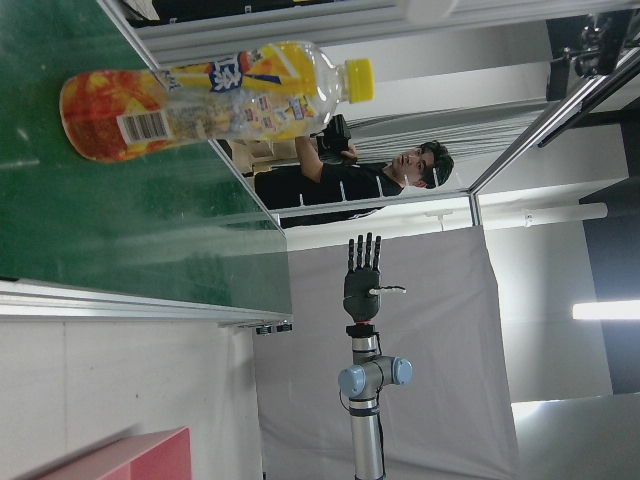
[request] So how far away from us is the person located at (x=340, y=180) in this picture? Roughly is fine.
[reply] About 197 cm.
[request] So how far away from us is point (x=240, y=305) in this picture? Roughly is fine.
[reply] About 80 cm.
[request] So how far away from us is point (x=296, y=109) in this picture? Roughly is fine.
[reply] About 32 cm.
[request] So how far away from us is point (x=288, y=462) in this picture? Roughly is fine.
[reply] About 172 cm.
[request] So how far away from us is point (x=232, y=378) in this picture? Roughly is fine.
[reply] About 143 cm.
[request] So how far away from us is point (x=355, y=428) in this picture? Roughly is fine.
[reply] About 124 cm.
